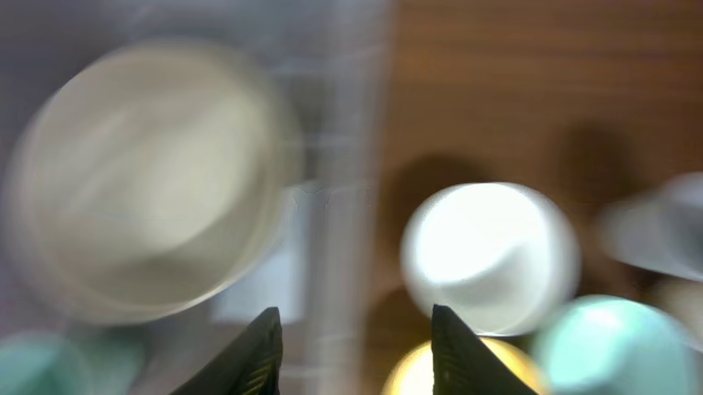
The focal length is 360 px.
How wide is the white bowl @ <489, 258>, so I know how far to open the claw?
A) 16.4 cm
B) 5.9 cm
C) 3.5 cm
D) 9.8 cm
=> A) 16.4 cm
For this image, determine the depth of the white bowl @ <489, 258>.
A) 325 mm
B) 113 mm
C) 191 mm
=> A) 325 mm
